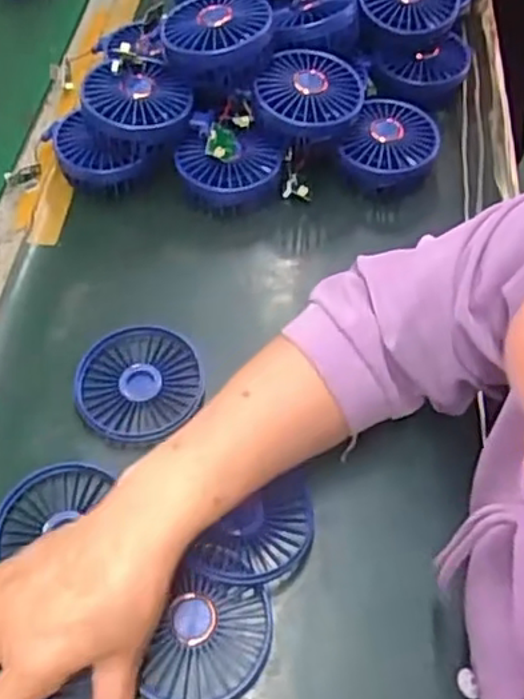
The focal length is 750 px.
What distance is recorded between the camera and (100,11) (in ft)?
2.469

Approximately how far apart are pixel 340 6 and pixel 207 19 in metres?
0.131

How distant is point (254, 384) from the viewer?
437mm

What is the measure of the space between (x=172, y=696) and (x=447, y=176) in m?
0.443

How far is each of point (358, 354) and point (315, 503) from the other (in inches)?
3.86

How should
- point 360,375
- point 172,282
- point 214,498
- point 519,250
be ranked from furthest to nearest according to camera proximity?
point 172,282 → point 360,375 → point 214,498 → point 519,250

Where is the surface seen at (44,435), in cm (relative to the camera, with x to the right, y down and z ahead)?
(-14.6, 5.7, 50.6)

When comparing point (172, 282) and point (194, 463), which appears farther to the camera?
point (172, 282)

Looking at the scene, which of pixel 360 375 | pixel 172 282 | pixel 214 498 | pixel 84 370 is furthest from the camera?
pixel 172 282

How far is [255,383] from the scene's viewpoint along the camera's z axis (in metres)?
0.438

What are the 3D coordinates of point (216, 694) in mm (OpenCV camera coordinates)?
(-25, 184, 426)

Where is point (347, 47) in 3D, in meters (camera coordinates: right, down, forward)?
(0.077, -0.272, 0.649)

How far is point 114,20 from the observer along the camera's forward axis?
2.479ft

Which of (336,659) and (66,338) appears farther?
(66,338)

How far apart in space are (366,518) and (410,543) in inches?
1.15

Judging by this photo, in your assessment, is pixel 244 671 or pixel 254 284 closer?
pixel 244 671

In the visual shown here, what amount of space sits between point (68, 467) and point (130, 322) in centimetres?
12.0

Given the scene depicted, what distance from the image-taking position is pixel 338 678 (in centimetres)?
43.6

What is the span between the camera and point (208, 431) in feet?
1.362

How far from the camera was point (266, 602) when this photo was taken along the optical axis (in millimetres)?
448

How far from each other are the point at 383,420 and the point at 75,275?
257mm

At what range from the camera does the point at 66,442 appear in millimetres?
509

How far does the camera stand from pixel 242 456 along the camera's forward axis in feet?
1.358
